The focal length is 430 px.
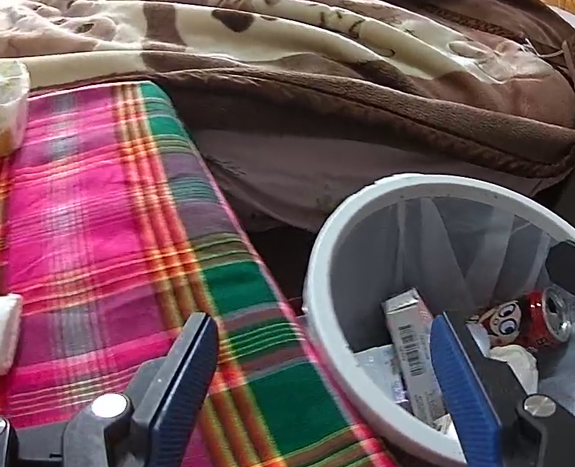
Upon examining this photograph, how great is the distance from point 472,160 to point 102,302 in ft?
1.85

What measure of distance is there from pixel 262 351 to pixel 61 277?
5.17 inches

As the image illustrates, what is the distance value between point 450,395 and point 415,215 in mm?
264

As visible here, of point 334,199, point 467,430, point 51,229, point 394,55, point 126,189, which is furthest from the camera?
point 394,55

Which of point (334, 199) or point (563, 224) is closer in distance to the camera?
point (563, 224)

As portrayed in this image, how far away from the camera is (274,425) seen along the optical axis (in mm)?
193

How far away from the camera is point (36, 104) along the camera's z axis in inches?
14.80

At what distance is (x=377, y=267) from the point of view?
13.39 inches

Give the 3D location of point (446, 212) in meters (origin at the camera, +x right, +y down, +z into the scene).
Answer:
(0.135, -0.017, 0.350)

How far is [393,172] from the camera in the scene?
0.60 meters

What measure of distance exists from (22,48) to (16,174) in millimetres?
491

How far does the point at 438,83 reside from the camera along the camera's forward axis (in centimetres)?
67.3

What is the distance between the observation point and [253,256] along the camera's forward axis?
0.893ft

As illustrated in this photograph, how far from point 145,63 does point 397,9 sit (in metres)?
0.58

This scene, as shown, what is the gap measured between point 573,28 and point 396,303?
945mm

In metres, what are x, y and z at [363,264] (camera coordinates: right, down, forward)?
(0.058, 0.024, 0.325)

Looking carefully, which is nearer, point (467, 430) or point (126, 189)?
point (467, 430)

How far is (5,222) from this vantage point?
265 millimetres

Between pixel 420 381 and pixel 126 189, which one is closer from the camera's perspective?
pixel 420 381

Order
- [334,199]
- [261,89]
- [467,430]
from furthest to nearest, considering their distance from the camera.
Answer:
[334,199] > [261,89] > [467,430]

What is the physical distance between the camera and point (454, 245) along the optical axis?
14.56 inches

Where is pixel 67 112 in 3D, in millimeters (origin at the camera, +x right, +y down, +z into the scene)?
(-218, -115, 374)

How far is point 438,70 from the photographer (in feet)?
2.22
